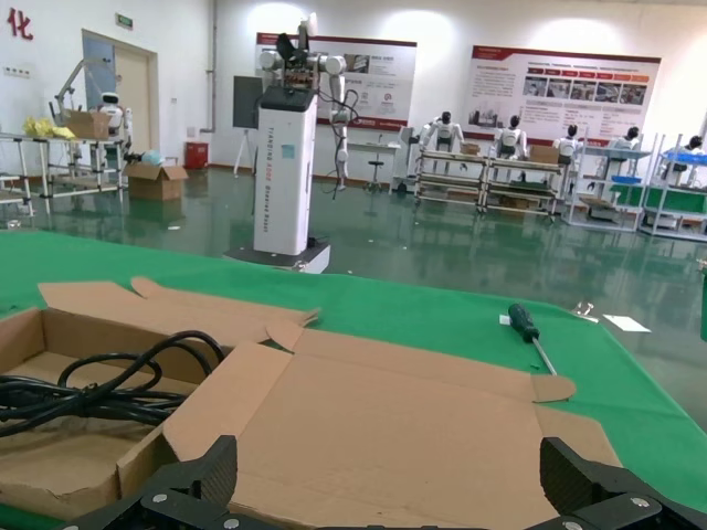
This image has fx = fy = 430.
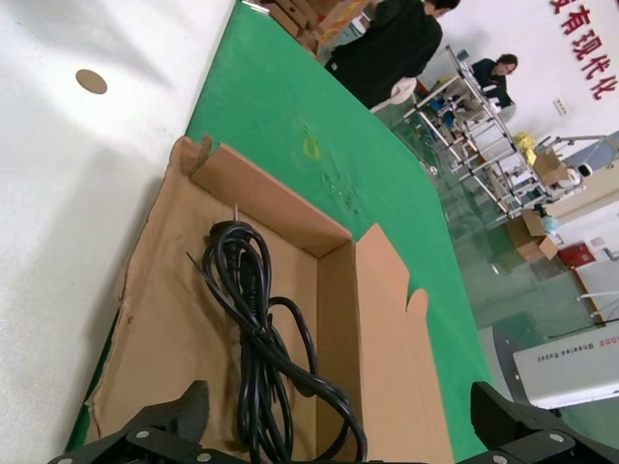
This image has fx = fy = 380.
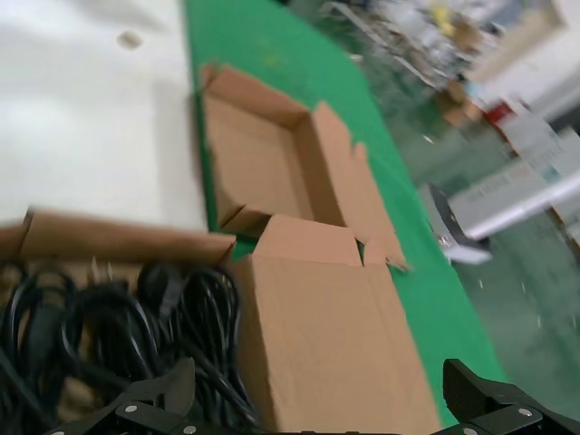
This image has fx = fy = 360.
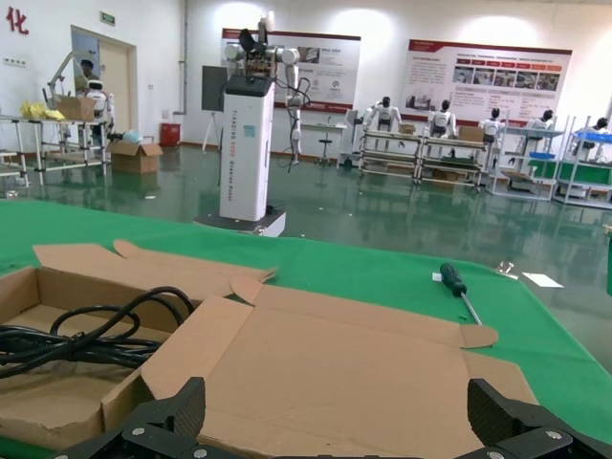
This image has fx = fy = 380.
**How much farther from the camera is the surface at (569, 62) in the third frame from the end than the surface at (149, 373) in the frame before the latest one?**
4.35 m

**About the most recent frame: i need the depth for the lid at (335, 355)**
0.36 m

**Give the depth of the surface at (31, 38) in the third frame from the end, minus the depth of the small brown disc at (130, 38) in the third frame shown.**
-0.18 m

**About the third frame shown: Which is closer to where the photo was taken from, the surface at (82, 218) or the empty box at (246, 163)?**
The surface at (82, 218)

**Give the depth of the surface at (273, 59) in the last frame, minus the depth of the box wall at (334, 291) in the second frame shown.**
2.16 m

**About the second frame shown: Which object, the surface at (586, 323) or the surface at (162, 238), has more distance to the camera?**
The surface at (586, 323)

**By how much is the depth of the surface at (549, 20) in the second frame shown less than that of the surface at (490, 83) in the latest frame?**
1.62 m

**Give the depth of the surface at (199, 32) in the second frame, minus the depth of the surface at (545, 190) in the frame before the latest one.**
-1.60 m

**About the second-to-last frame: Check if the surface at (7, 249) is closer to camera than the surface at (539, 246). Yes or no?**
Yes

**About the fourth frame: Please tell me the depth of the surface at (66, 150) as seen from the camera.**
4.84 m

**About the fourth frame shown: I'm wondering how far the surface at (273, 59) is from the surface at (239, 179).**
0.85 m

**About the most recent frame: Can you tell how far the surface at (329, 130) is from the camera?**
6.51 m

